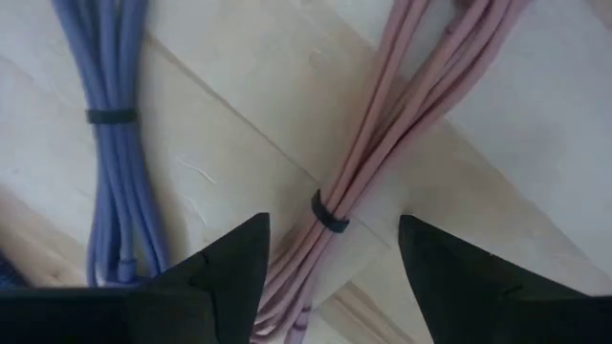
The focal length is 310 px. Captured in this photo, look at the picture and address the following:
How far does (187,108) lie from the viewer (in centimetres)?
10.7

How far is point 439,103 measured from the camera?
89 millimetres

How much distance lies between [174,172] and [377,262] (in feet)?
0.269

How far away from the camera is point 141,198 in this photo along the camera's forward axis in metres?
0.118

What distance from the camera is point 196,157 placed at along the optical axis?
113 millimetres

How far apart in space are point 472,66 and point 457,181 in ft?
0.114

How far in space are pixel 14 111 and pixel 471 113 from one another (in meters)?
0.165

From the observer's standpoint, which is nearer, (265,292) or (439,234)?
(439,234)

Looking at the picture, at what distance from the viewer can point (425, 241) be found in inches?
3.41

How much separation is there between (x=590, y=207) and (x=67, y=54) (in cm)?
17.9

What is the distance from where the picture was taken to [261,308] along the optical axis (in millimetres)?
124

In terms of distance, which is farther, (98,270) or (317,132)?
(98,270)

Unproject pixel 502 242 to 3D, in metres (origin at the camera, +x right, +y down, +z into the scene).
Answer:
(0.065, 0.023, 0.102)

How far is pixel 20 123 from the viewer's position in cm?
12.1

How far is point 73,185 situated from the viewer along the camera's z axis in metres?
0.127

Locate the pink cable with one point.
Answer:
(383, 152)

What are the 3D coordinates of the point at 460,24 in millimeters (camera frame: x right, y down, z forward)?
(41, -40, 82)

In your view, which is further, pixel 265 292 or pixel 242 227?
pixel 265 292
